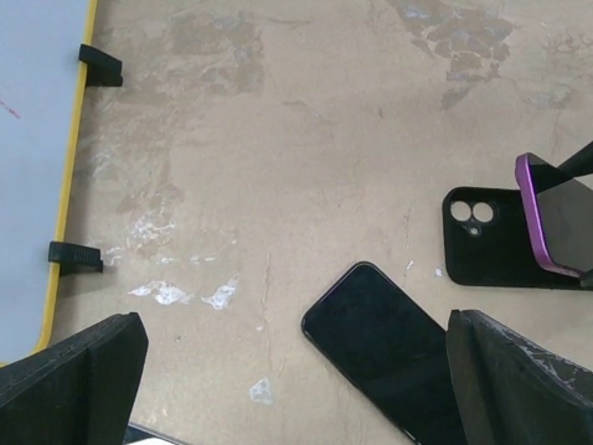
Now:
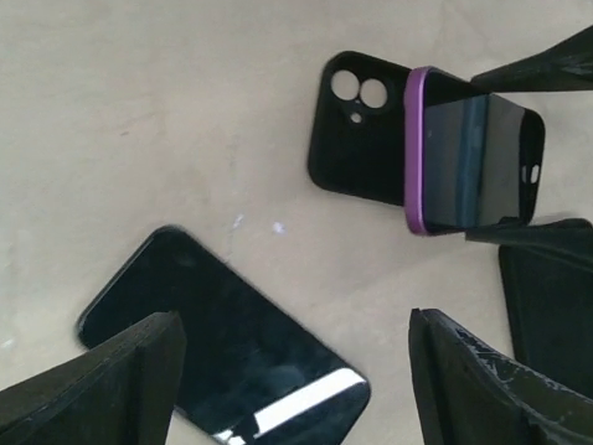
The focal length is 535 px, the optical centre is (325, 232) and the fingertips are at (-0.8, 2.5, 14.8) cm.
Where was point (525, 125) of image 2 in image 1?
out of view
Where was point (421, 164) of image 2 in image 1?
[537, 212]
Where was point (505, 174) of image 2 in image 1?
[592, 232]
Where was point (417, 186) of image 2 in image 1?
[538, 228]
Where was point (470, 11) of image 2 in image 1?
[577, 133]
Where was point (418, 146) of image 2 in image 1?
[533, 200]
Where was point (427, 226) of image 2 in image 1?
[553, 260]
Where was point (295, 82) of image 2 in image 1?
[449, 177]
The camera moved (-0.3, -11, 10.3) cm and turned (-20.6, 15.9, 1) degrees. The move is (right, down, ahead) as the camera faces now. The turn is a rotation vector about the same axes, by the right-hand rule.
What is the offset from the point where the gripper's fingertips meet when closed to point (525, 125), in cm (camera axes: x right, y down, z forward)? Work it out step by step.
Match in image 1: out of view, so can't triangulate
Depth ≈ 32.0 cm
Right of the camera = (x - centre x) * depth / focal length = (525 - 325) * 32.0 / 535 = 12.0 cm
Down from the camera = (y - centre y) * depth / focal length = (125 - 232) * 32.0 / 535 = -6.4 cm
From the fingertips = (right, down, depth) - fingertips = (12.0, -6.4, 32.0) - (-0.8, 2.5, 14.8) = (12.8, -8.9, 17.2) cm
Between the fingers? no
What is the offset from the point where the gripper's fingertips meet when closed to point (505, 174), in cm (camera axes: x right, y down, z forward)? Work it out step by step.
Match in image 1: (592, 232)
Lens distortion: small
With the camera's turn undone = (592, 232) rotated by (20.6, -15.9, -1) degrees = (433, 36)
Shift in y = 36 - 174 = -138 px
Pixels from centre = 36 - 232 = -196 px
Depth = (focal length * move down - pixels from centre * move ahead) / shift = (535 * (-11) - (-196) * 10.3) / (-138) = (-5885 - (-2018.8)) / (-138) = -3866.2 / (-138) = 28.0 cm
Right of the camera = (x - centre x) * depth / focal length = (505 - 325) * 28.0 / 535 = 9.4 cm
Down from the camera = (y - centre y) * depth / focal length = (174 - 232) * 28.0 / 535 = -3.0 cm
From the fingertips = (right, down, depth) - fingertips = (9.4, -3.0, 28.0) - (-0.8, 2.5, 14.8) = (10.2, -5.5, 13.2) cm
Between the fingers? no
